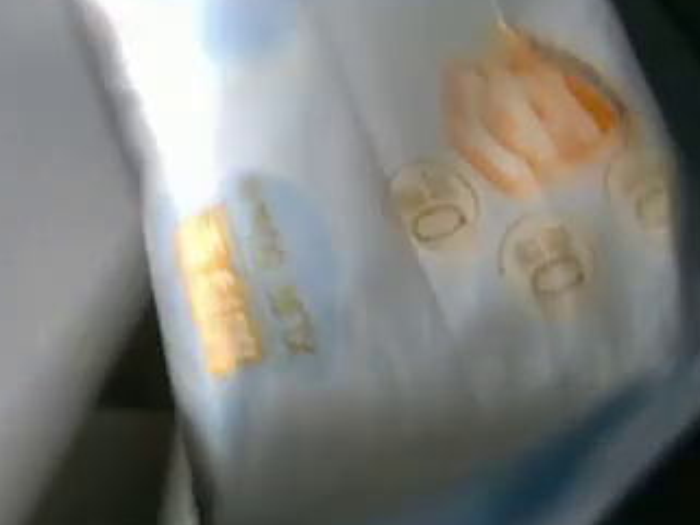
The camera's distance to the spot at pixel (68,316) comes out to 19.6 cm.
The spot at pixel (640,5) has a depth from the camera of 20.1 cm.
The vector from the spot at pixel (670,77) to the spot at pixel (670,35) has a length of 1.2 cm.
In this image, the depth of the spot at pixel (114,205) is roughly 20.2 cm.
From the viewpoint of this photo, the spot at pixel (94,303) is 18.9 cm away.
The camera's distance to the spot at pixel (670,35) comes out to 19.8 cm.
